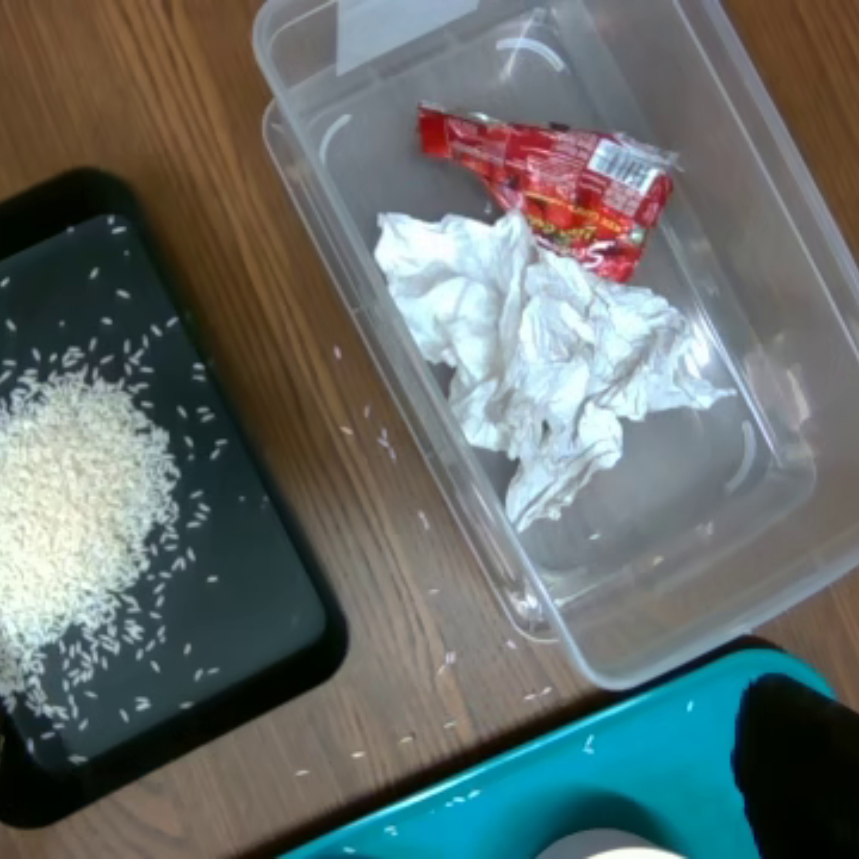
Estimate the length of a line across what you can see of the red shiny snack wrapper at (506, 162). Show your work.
Physical size ≈ 13.1 cm
Opposite edges: (417, 127), (657, 223)
Apparent size = √((657 - 417)² + (223 - 127)²) = 258 px
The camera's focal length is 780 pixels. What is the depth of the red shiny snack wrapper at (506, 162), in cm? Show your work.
Distance = focal length × physical size / apparent size = 780 × 13.1 / 258 = 39.6 cm
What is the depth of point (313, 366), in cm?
41.1
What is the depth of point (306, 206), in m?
0.411
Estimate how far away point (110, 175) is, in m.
0.386
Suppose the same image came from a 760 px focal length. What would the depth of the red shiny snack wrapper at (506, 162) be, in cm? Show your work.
Distance = focal length × physical size / apparent size = 760 × 13.1 / 258 = 38.6 cm
